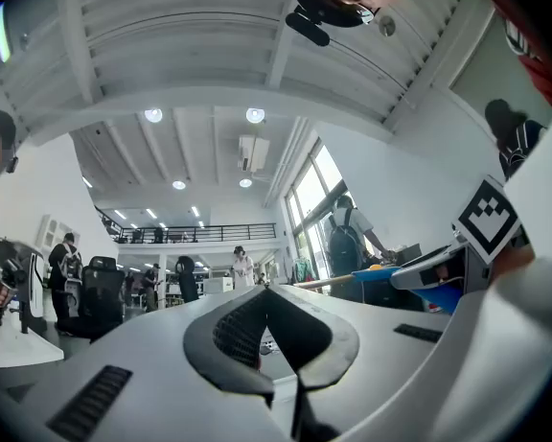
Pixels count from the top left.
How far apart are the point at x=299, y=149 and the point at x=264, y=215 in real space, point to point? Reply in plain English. Roughly 12.9 ft.
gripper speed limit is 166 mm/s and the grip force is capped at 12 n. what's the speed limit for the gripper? it's 166 mm/s.
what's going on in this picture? it's a wide fisheye view from a gripper in a big white-walled room with several people standing around, tall windows and a railed upper level.
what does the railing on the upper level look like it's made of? it looks like dark metal.
